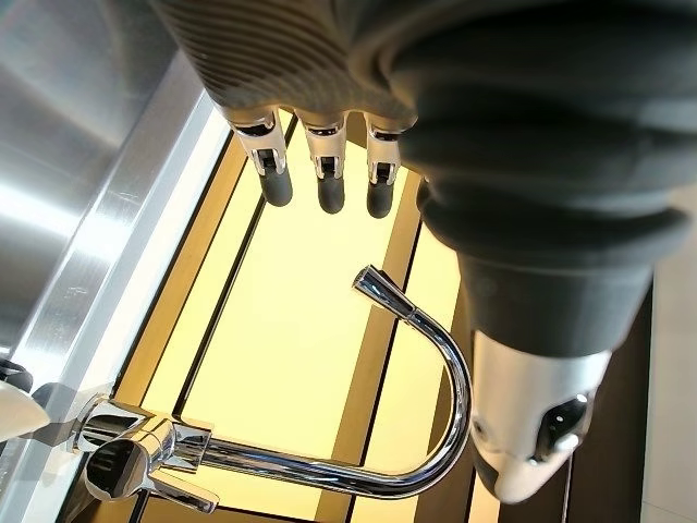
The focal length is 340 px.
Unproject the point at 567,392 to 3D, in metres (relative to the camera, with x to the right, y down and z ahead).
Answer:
(0.048, 0.025, 0.078)

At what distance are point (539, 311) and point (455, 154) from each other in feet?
0.116

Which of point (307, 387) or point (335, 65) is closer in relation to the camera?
point (335, 65)

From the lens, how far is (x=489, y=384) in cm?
8.7

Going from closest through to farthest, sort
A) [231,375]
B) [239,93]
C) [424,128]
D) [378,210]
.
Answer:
[424,128] → [239,93] → [378,210] → [231,375]

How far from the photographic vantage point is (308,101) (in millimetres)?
91

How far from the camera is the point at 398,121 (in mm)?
107

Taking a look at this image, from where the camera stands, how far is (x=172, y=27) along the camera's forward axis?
72 millimetres

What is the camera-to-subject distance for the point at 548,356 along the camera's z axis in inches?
2.88

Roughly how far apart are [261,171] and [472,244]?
13.0 cm

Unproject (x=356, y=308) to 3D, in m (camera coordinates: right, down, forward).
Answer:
(0.001, 0.053, 0.643)

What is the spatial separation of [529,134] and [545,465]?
8.5cm

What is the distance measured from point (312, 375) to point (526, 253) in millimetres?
571

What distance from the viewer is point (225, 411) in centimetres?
53.3

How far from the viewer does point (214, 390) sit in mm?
529

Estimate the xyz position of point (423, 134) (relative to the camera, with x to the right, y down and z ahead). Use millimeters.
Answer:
(12, -26, 61)

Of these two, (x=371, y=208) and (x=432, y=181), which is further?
(x=371, y=208)

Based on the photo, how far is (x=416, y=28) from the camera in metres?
0.050

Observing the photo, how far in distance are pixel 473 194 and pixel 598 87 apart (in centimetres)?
2.3

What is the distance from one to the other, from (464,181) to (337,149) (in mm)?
119

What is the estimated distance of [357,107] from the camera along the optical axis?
9.3 cm

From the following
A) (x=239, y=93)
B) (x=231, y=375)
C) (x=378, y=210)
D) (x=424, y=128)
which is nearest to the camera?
(x=424, y=128)

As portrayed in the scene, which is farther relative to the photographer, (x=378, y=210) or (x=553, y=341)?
(x=378, y=210)
